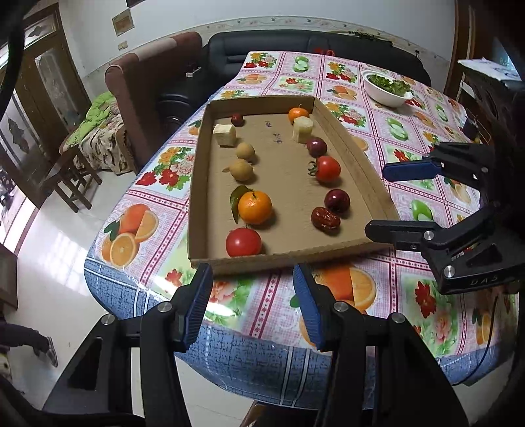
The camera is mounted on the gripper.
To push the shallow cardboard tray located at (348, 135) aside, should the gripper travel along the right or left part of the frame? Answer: right
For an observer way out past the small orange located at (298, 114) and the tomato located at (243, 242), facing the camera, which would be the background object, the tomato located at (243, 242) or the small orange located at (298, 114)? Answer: the tomato
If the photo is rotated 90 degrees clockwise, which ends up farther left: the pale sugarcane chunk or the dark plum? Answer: the dark plum
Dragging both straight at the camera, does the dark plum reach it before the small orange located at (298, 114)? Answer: yes
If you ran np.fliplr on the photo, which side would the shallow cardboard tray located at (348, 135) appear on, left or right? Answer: left
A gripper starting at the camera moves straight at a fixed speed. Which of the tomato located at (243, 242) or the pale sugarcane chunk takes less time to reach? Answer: the tomato
